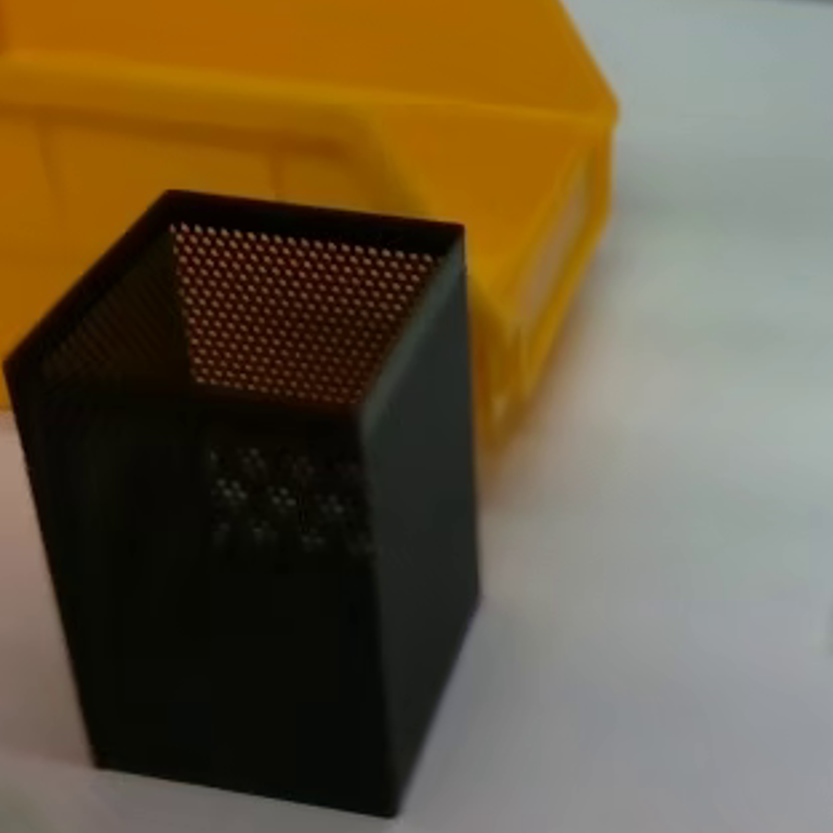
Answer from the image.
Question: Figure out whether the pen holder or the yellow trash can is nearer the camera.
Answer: Going with the pen holder.

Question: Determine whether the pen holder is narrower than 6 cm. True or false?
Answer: false

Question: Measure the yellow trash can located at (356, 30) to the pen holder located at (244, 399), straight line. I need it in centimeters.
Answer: Close to 24.3 cm.

